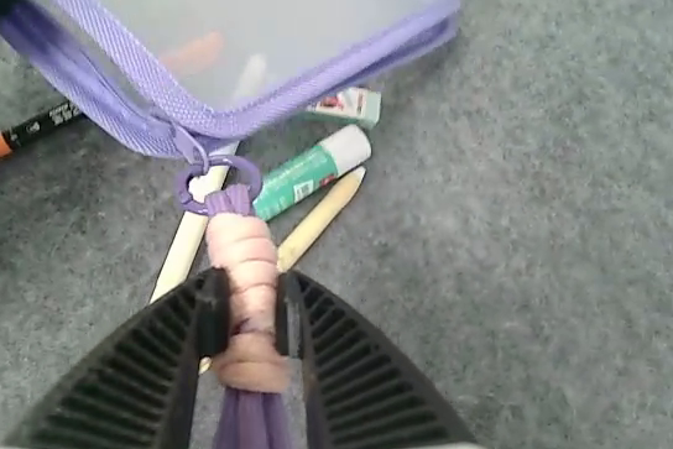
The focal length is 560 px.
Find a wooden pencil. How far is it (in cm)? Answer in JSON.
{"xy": [321, 218], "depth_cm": 27.5}
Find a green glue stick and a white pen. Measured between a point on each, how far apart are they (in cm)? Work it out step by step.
Green glue stick: at (308, 175), depth ≈ 26.9 cm
White pen: at (183, 252), depth ≈ 26.3 cm
Difference across the image ≈ 7.0 cm
Depth difference = 26.9 − 26.3 = 0.6 cm
Straight-line distance = √(difference across the image² + depth difference²) = √(7.0² + 0.6²) = 7.0 cm
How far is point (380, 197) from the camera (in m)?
0.292
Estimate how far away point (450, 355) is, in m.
0.281
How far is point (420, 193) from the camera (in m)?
0.296
